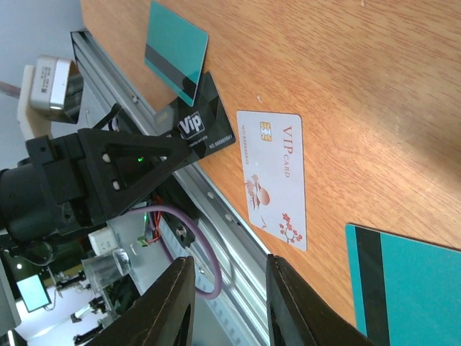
Q1. Put a dot at the midpoint of the white card at x=271, y=136 and the teal credit card at x=176, y=43: is the white card at x=271, y=136 to the dot's left or right?
[A] right
[B] left
A1. [A] right

Q2. If a divider were set up midway between the white card at x=271, y=136 and the teal credit card at x=176, y=43, which compartment would the teal credit card at x=176, y=43 end up in, from the camera's view: right or left?
[A] right
[B] left
A2. [B] left

Q3. If a loop walks image rows from top to bottom, which of the white card at x=271, y=136 or the teal credit card at x=176, y=43 does it hit last?
[A] the teal credit card
[B] the white card
A3. [B] the white card

